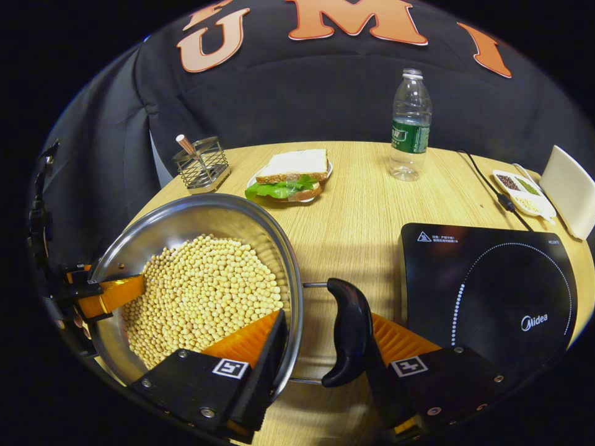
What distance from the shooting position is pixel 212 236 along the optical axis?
0.231m

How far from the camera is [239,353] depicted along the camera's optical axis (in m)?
0.077

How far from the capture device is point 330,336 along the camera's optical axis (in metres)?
0.149

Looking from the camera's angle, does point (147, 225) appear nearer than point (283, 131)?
Yes

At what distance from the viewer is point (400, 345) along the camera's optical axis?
0.075 metres

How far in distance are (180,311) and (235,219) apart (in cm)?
13.5

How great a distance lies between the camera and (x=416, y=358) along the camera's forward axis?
55mm

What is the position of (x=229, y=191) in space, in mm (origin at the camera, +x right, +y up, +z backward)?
(-128, 67, -355)

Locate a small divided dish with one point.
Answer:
(522, 191)

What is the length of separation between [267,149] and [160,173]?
1.763 feet

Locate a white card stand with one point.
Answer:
(571, 191)

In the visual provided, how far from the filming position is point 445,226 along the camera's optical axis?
0.497 ft

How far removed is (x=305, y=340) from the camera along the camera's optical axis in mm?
151

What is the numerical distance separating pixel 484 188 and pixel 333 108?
0.432m

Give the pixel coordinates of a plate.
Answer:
[253, 179]

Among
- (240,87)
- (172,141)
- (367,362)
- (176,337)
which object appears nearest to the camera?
(367,362)

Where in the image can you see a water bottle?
[410,124]

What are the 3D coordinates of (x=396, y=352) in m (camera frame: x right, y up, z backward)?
(0.048, -0.074, -0.069)

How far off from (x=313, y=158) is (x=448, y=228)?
0.776 feet

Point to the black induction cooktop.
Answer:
[489,291]

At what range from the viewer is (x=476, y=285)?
0.328 ft

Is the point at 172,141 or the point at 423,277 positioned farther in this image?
the point at 172,141
